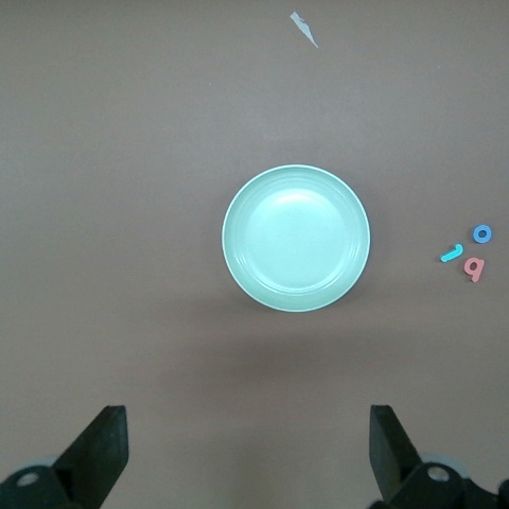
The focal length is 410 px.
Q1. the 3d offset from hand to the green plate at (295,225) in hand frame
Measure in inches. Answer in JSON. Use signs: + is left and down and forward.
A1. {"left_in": -1.4, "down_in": -2.9, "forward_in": 16.2}

